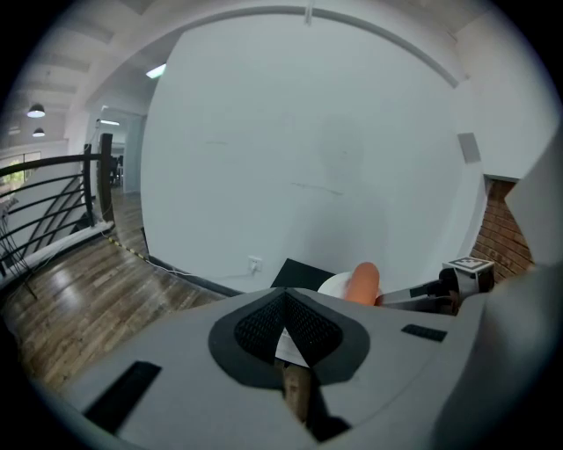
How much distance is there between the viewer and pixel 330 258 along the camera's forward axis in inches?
28.79

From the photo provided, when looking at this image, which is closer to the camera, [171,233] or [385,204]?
[385,204]

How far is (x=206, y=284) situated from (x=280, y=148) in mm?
1066

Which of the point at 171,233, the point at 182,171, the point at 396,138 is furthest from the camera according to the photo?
the point at 171,233

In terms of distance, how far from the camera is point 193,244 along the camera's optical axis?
0.802 meters

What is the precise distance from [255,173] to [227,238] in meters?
0.413

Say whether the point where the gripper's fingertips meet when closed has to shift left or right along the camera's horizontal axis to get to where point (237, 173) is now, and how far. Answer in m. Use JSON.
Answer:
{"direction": "left", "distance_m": 0.245}

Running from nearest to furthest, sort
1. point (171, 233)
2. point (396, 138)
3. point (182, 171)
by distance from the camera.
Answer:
point (396, 138) → point (182, 171) → point (171, 233)

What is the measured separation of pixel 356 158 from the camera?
558 mm

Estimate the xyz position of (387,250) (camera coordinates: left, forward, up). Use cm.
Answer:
(-63.7, 68.4, -17.0)

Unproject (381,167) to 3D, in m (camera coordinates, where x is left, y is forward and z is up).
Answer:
(-0.496, 0.554, 0.284)

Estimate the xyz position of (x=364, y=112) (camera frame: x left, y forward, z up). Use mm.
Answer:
(-400, 478, 550)

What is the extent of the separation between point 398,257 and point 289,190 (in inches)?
32.30

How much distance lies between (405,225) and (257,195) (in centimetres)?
87.0

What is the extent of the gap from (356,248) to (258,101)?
94.0 cm

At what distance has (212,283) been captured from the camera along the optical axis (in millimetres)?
889

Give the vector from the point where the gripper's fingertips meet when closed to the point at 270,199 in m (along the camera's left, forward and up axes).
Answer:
(0.073, 0.553, 0.172)

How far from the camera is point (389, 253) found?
2.255ft

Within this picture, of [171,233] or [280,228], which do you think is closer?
[280,228]

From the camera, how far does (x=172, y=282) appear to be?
0.838 metres

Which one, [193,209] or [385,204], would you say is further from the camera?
[193,209]

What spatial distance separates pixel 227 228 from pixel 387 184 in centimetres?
91.2

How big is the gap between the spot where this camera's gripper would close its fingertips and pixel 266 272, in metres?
0.744

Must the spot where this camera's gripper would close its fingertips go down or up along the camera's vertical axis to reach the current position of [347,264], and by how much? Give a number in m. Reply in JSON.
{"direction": "down", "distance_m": 0.198}

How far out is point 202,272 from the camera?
0.870m

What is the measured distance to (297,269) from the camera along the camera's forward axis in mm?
672

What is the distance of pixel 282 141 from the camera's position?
57.1 cm
